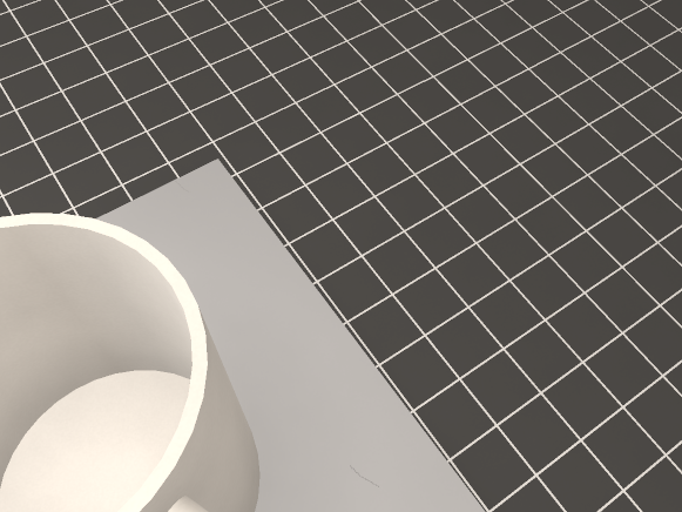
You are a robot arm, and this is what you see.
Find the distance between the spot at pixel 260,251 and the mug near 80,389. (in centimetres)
7.6 cm
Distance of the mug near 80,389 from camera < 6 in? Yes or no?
no
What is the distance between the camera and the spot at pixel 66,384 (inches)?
8.9 in
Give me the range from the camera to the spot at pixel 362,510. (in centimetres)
21.2 cm
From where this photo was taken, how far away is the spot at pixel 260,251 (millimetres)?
261 mm
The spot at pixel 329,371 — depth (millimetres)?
236 mm
